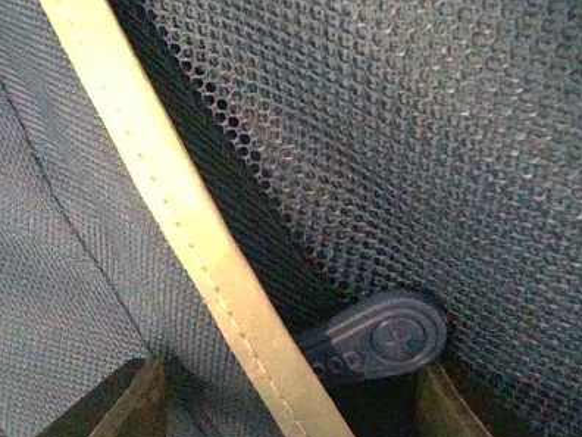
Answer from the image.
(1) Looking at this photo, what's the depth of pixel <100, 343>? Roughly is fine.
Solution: 0.10 metres
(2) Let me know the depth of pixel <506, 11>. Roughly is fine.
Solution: 0.07 metres
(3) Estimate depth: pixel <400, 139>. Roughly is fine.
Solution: 0.08 metres
